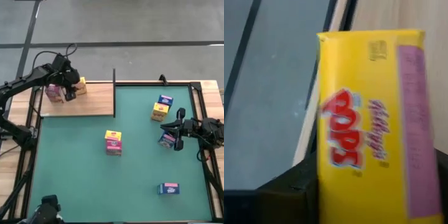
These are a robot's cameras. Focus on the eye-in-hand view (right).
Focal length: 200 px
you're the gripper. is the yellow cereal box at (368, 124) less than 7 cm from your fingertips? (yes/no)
Yes
